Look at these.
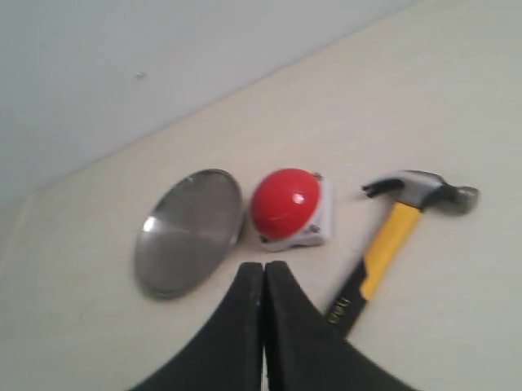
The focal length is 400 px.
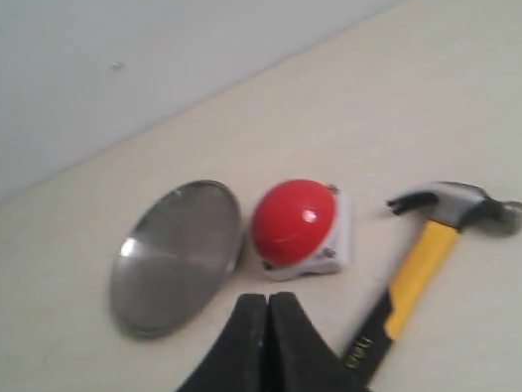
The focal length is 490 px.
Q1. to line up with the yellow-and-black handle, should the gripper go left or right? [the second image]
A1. Right

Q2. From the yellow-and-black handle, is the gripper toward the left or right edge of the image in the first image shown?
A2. Left

